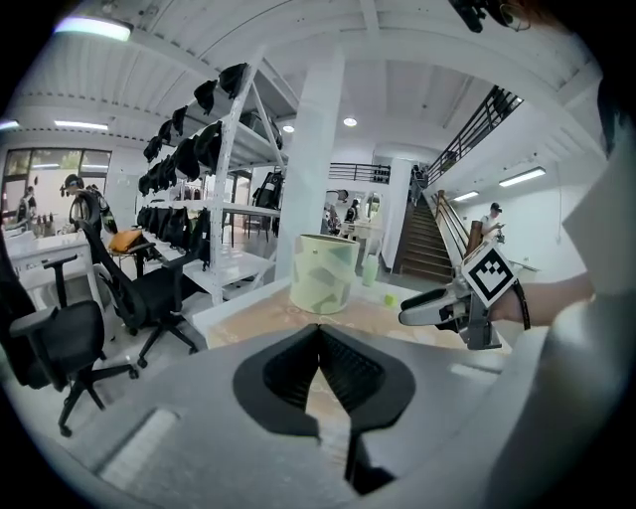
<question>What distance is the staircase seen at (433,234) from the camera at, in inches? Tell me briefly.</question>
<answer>The z-distance from the camera to the staircase seen at (433,234) is 137.8 inches.</answer>
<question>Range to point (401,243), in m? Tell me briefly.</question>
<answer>Relative to the camera, point (401,243) sits at a depth of 2.525 meters.</answer>
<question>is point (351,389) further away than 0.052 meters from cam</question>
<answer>Yes</answer>
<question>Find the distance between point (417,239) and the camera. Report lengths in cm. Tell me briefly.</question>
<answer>The z-distance from the camera to point (417,239) is 342.9 centimeters.</answer>
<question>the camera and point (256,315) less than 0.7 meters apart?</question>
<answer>Yes</answer>
